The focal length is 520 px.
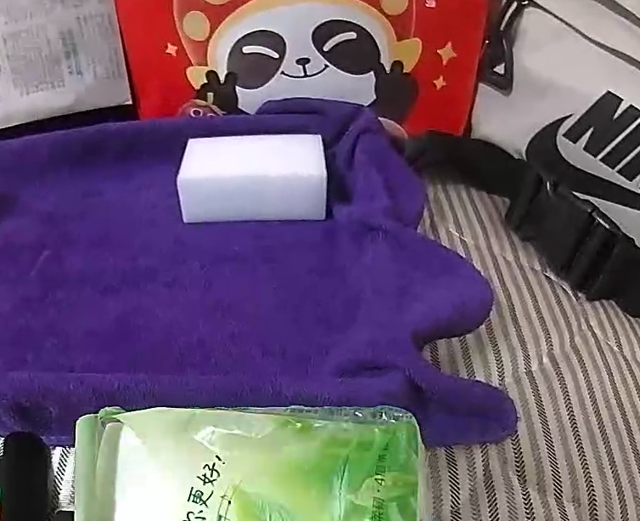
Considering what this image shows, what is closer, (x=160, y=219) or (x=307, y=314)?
(x=307, y=314)

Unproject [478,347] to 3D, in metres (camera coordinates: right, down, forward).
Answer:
(0.076, 0.038, 0.240)

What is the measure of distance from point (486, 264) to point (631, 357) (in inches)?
3.79

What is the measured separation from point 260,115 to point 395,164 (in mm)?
93

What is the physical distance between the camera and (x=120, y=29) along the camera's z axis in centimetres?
30.3

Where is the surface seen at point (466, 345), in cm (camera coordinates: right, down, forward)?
(7.0, 3.8, 24.0)

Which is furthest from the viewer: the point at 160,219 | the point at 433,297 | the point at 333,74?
the point at 333,74

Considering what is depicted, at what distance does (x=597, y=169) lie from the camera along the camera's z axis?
0.899ft

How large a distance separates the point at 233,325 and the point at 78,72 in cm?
21.7

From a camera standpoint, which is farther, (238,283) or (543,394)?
(238,283)

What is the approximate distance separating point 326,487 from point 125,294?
0.190 meters

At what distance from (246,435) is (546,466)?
15.4cm

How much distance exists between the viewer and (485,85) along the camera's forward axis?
0.321m

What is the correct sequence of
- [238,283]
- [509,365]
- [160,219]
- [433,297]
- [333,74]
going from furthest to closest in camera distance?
1. [333,74]
2. [160,219]
3. [238,283]
4. [509,365]
5. [433,297]

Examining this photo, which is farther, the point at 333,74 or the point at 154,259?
the point at 333,74

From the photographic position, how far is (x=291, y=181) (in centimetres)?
28.0

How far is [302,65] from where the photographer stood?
1.042ft

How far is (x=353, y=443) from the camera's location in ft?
0.314

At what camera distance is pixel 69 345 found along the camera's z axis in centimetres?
22.5

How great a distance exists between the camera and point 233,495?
9.1cm

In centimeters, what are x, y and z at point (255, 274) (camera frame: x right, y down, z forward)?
(-3.2, 0.7, 26.2)

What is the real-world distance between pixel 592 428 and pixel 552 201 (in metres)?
0.129

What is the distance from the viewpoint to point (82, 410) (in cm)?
17.6
